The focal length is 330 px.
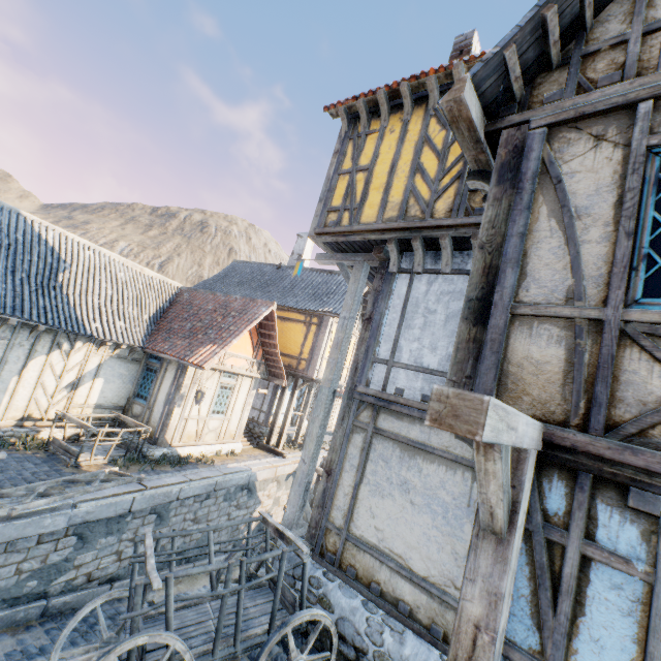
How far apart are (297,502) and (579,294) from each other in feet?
19.4

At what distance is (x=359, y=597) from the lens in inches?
199

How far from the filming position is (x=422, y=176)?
5988 mm

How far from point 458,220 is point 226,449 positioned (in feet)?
40.7

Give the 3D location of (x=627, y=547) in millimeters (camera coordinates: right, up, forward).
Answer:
(1981, -1451, 2205)

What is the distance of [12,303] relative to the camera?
871cm

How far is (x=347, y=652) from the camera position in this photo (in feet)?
15.9

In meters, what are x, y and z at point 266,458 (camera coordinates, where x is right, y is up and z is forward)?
(-2.83, -5.69, 14.73)

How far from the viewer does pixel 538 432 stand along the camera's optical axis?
2.34 metres

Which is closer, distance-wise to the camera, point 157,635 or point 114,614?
point 157,635

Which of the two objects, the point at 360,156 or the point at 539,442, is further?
the point at 360,156

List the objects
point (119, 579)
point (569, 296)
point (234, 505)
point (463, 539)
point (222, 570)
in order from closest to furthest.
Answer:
1. point (569, 296)
2. point (463, 539)
3. point (222, 570)
4. point (119, 579)
5. point (234, 505)

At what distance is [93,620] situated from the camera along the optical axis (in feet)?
23.5

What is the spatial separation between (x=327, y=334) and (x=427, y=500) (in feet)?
36.8

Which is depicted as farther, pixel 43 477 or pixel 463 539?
pixel 43 477

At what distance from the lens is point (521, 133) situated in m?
3.34

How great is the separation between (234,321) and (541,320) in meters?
11.1

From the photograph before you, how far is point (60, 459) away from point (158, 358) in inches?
159

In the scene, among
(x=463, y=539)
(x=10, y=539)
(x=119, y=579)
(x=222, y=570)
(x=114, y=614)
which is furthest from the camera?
(x=119, y=579)

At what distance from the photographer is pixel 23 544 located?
20.8ft

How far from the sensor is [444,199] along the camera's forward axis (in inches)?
222

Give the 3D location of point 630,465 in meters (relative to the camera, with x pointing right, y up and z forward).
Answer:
(1.94, -0.87, 2.13)

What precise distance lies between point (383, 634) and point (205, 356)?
866 centimetres
